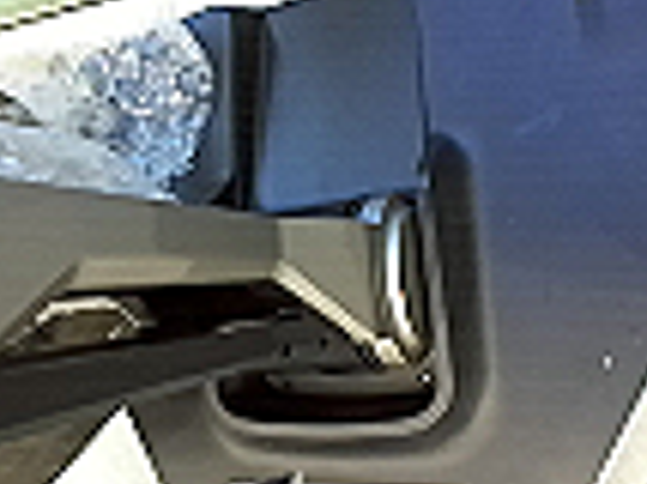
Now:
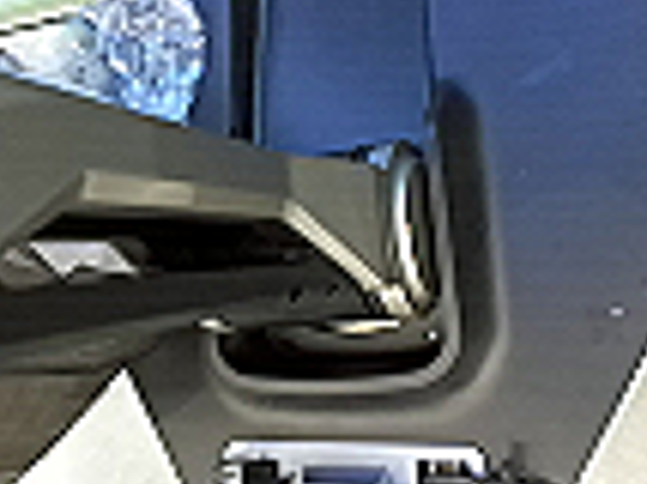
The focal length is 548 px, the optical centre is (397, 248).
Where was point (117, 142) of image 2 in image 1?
[113, 222]
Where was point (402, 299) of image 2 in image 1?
[395, 352]
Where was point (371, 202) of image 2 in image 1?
[364, 260]
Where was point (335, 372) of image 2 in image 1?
[331, 417]
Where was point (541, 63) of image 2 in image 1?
[531, 115]
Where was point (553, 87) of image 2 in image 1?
[543, 139]
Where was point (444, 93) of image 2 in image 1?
[438, 144]
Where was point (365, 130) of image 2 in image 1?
[361, 179]
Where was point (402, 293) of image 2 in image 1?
[395, 346]
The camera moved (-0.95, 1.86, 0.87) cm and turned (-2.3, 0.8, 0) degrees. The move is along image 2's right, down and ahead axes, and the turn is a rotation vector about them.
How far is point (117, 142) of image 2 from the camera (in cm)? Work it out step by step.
In image 1: (113, 222)
Lens distortion: small
Without the rotation = (113, 222) rotated by (2.3, -0.8, 0) degrees = (102, 200)
Shift in y = 200 - 142 = 58 px
Pixels from centre = 200 - 248 = -48 px
Depth = (focal length * move down - pixels from centre * move ahead) / shift = (548 * 1.86 - (-48) * 0.87) / 58 = (1019.28 - (-41.76)) / 58 = 1061.04 / 58 = 18.3 cm
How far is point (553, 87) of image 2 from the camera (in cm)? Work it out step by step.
In image 1: (543, 139)
Lens distortion: small
Without the rotation = (543, 139) rotated by (2.3, -0.8, 0) degrees = (536, 116)
Shift in y = 116 - 87 = 29 px
Pixels from centre = 116 - 248 = -132 px
Depth = (focal length * move down - pixels from centre * move ahead) / shift = (548 * 1.86 - (-132) * 0.87) / 29 = (1019.28 - (-114.84)) / 29 = 1134.12 / 29 = 39.1 cm
